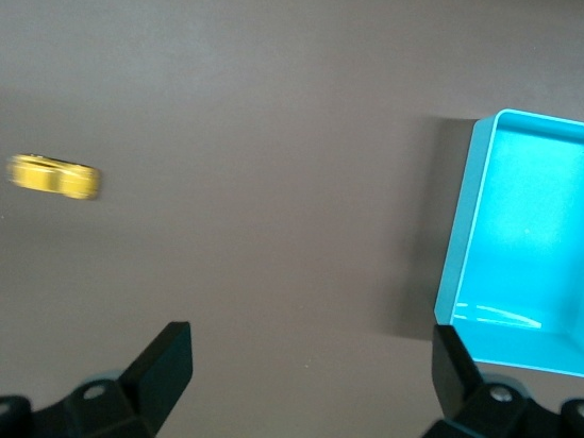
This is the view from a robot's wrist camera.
**Question:** To drag the car toward the middle of the image, which side of it do you hold, right or left?
**Answer:** Right

**Question:** Suppose a camera move to centre the car is too small. Which side of centre will the car still be on, right or left?
**Answer:** Left

**Question:** Which way should the gripper drift, left or right, to bump into the teal bin at pixel (x=566, y=199)?
**Answer:** Right

